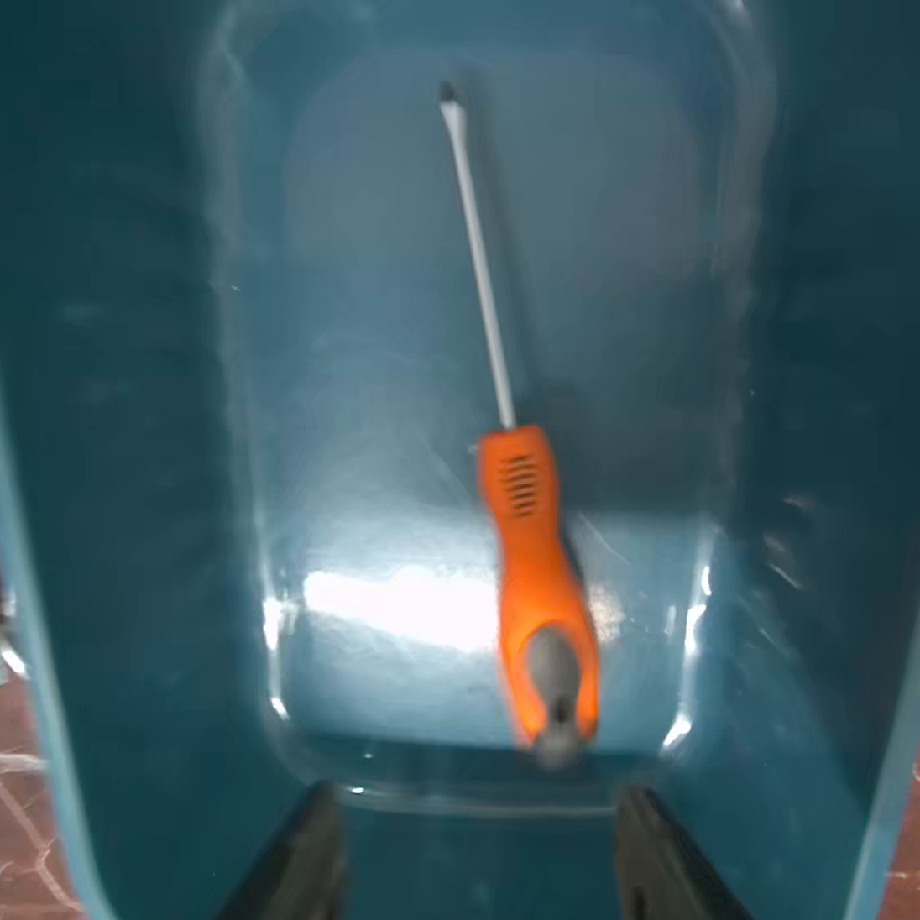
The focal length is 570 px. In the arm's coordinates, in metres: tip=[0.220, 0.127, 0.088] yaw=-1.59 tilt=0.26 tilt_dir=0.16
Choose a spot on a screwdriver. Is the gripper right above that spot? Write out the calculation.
Screwdriver: at (547, 635)
Going straight down, the gripper lands at: (494, 655)
Error right in the picture ≈ 0.013 m
Error up in the picture ≈ 0.008 m
Picture right, in the arm's axes = (cos(yaw), sin(yaw)) = (cos(-1.59), sin(-1.59)) = (-0.019, -1.000)
Picture up, in the arm's axes = (-sin(yaw), cos(yaw)) = (1.000, -0.019)
Move = error right · picture right + error up · picture up = 0.013 · (-0.019, -1.000) + 0.008 · (1.000, -0.019) = (0.008, -0.013) m
Goal = tip + move = (0.220, 0.127) + (0.008, -0.013) = (0.228, 0.114) m
Length of the move = √(0.008² + (-0.013)²) = 0.015 m
Lined up (within 0.02 m)? 0.015 < 0.02, so yes
